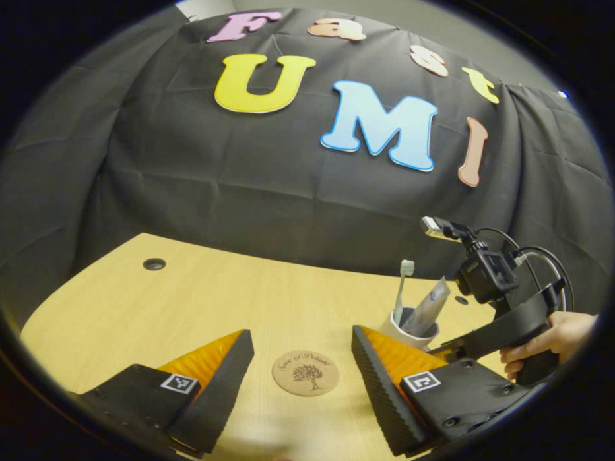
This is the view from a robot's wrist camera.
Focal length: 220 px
Say which is nearer to the lens: point column 347, row 322 or point column 233, row 276.
Answer: Point column 347, row 322 is nearer.
Which is nearer to us in this shot, point column 186, row 351 or point column 148, row 206?
Answer: It's point column 186, row 351.
Quick one: depth of point column 154, row 113?
Answer: It's about 20.0 inches away.
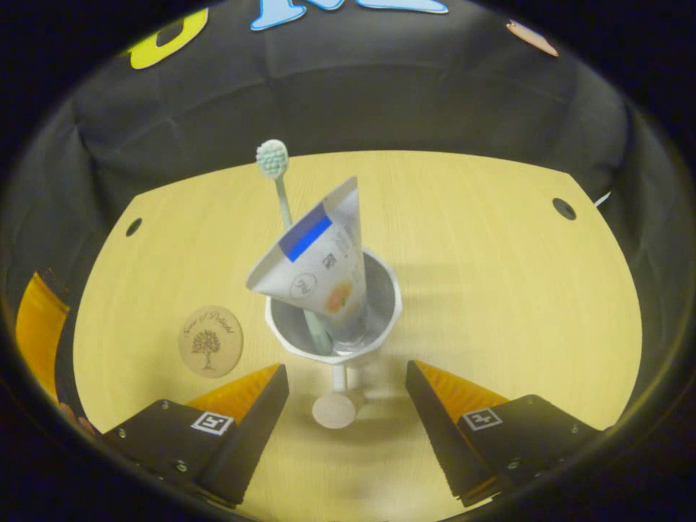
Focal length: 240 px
Say which is nearer to the lens: point column 489, row 123 or point column 475, row 250.
Answer: Point column 475, row 250 is nearer.
Which is nearer to us in this shot, point column 322, row 141 or point column 495, row 207?
Answer: It's point column 495, row 207.
Quick one: depth of point column 468, row 162?
Answer: It's about 13.3 inches away.
